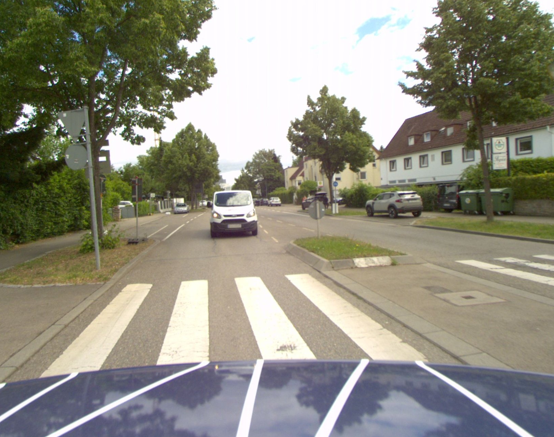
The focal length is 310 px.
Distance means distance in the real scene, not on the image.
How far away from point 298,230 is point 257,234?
2.04 metres

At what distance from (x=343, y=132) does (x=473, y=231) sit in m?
16.2

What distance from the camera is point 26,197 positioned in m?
11.4

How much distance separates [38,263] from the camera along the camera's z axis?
818 centimetres

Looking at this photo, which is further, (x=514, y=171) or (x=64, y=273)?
(x=514, y=171)

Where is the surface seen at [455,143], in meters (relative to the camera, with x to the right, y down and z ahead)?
(18.07, -7.65, 32.28)

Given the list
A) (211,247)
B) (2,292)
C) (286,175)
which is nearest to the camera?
(2,292)

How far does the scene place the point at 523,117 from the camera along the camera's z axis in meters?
11.6

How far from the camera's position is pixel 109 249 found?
29.8ft

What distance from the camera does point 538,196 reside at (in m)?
15.6

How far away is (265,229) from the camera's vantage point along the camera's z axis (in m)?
15.6

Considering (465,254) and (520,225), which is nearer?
(465,254)

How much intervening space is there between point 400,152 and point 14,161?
38925 mm

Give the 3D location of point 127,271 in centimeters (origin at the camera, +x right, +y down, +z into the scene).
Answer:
(-349, 121, 704)

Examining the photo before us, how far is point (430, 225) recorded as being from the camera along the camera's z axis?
48.7 ft

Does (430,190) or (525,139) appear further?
(525,139)

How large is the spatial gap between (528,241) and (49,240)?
18.3m

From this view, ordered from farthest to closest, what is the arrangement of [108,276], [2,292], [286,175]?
[286,175] > [108,276] > [2,292]

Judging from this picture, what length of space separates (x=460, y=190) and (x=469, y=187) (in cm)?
61

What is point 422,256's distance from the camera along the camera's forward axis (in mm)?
8315

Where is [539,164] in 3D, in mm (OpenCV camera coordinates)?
(15715, -3296, 19415)

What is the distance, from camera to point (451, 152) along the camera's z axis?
33117 millimetres

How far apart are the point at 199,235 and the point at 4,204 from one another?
7.42 metres
